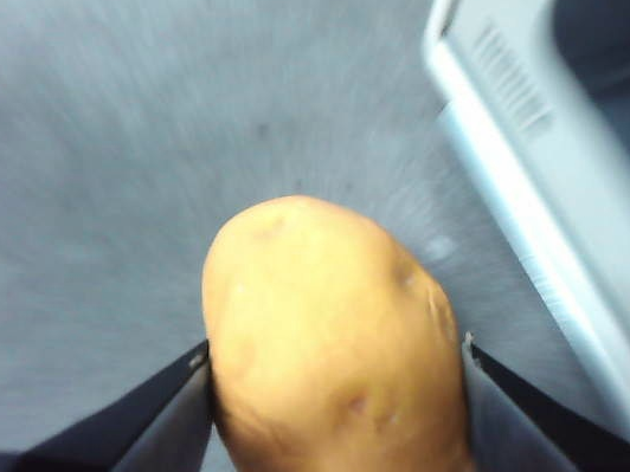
how much farther is the point at (175, 215) compared to the point at (593, 45)
Write numbers in words.
Answer:
five centimetres
Camera distance of the point at (371, 110)? Write numbers in words.
Answer:
twenty-two centimetres
Please determine how far apart the point at (593, 45) and the point at (371, 110) are. Write numbers in words.
Answer:
nine centimetres
